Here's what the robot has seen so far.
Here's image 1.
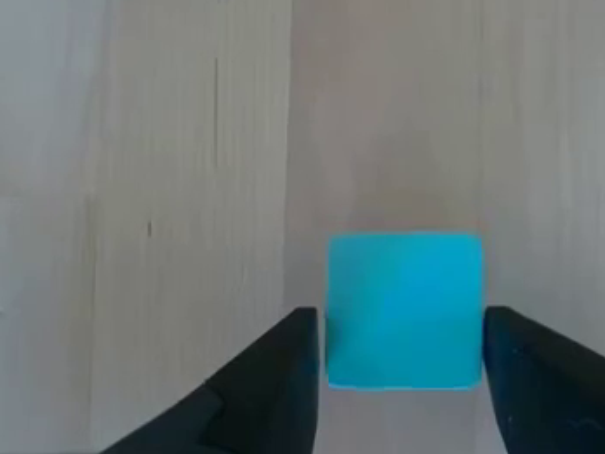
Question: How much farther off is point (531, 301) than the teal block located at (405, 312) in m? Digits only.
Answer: 0.026

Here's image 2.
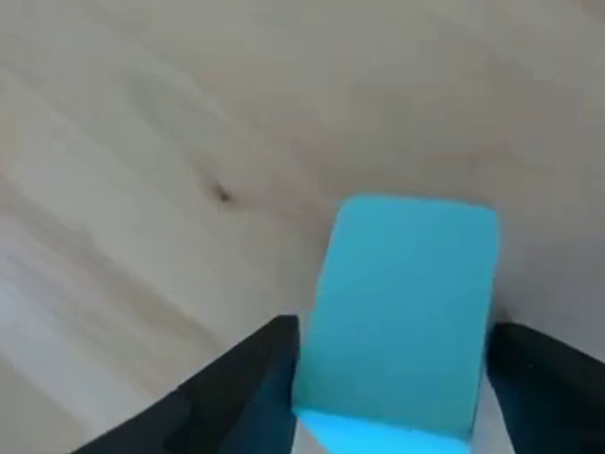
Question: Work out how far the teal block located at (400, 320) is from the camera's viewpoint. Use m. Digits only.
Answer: 0.088

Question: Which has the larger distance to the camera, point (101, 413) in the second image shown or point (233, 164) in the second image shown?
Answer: point (101, 413) in the second image shown

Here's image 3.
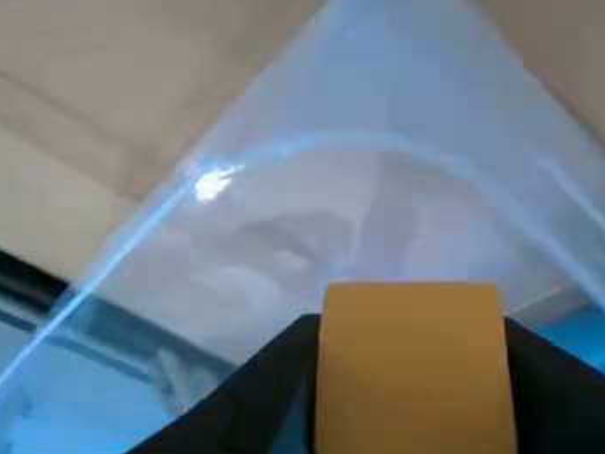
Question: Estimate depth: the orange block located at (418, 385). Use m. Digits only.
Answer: 0.083

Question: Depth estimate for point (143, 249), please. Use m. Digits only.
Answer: 0.210

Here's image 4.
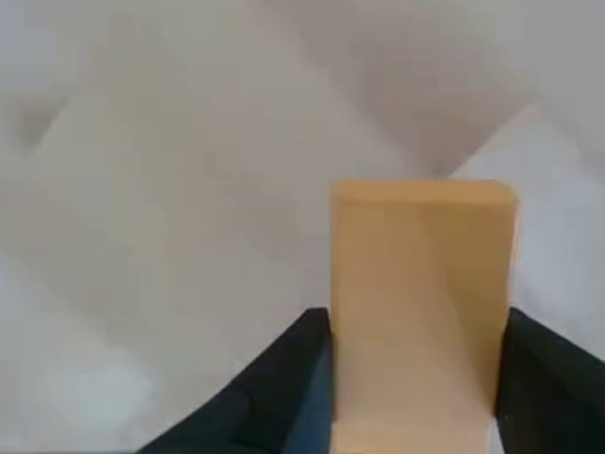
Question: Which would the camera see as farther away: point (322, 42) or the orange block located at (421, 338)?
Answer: point (322, 42)

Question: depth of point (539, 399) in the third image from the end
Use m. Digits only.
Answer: 0.086

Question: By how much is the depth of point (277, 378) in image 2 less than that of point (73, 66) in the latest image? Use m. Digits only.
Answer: 0.121

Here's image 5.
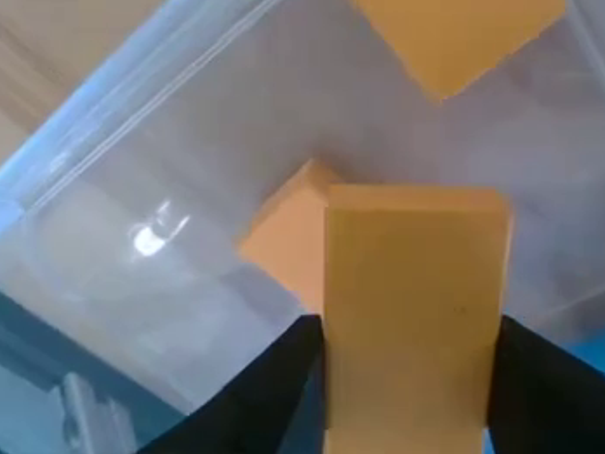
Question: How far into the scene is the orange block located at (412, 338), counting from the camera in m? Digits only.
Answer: 0.091

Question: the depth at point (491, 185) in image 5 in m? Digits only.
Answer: 0.152

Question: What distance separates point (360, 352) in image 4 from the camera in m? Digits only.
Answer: 0.097

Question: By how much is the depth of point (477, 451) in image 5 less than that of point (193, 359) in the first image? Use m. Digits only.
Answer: 0.045

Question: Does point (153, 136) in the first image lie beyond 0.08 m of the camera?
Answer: yes

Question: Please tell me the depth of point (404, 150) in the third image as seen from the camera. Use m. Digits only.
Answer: 0.156

